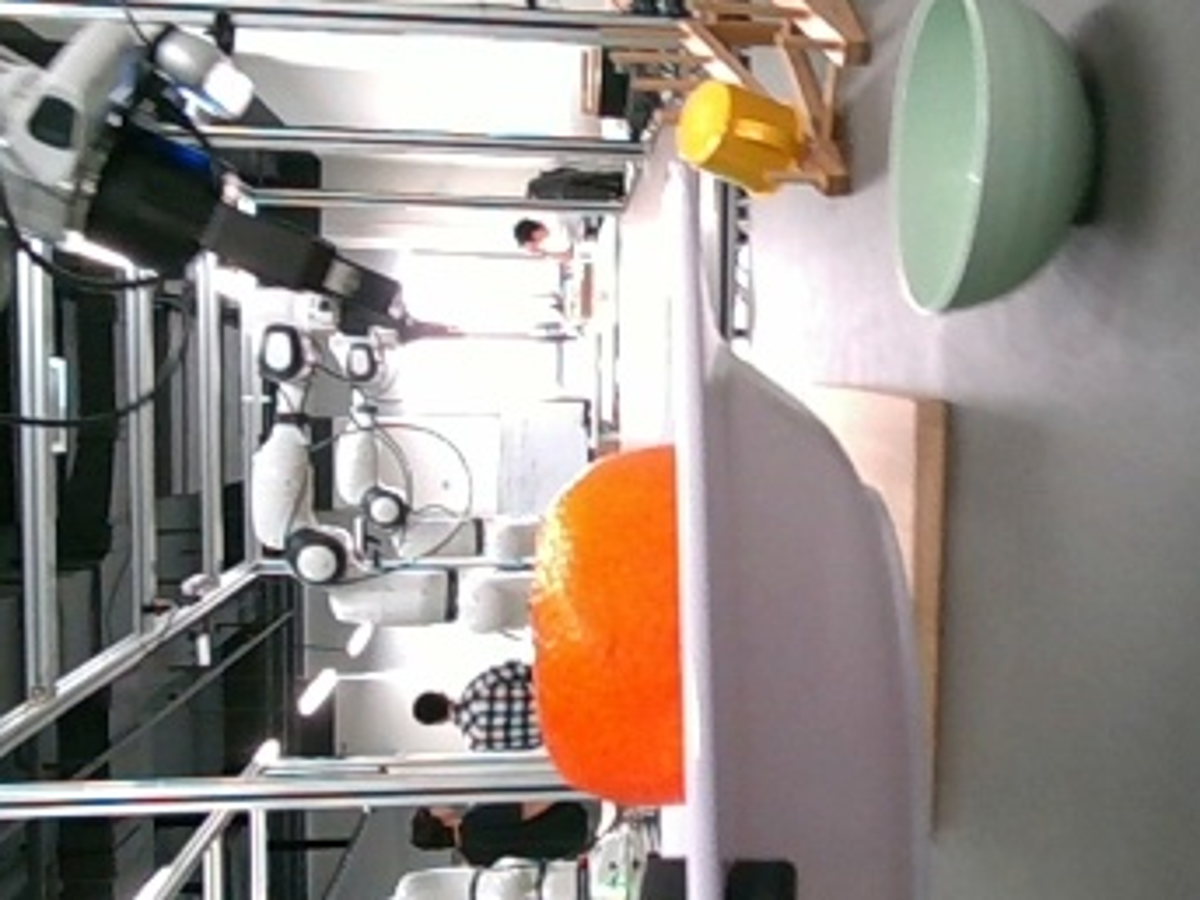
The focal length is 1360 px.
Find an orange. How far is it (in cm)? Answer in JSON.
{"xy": [603, 607], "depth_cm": 22.1}
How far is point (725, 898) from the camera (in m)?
0.148
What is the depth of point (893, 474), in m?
0.770
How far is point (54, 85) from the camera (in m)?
0.709
